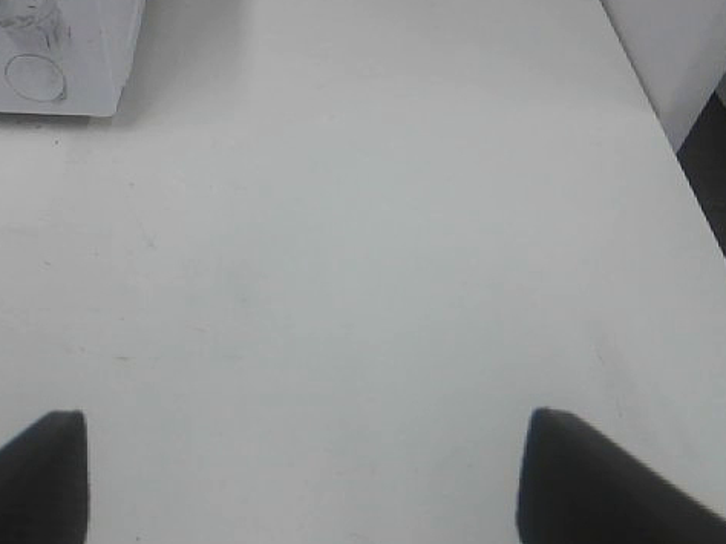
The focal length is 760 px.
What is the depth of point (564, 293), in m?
0.453
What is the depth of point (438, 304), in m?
0.441
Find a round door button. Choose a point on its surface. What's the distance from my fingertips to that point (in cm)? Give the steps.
Where the fingertips would meet: at (308, 465), depth ≈ 12.0 cm
Round door button: at (37, 80), depth ≈ 48.2 cm
Forward = object depth − fingertip depth = 48.2 − 12.0 = 36.2 cm
Right of the fingertips ≈ -16.9 cm
Down from the fingertips ≈ -14.7 cm
Total distance = √(forward² + right² + down²) = √(36.2² + (-16.9)² + (-14.7)²) = 42.6 cm
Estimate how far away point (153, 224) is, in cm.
46.9
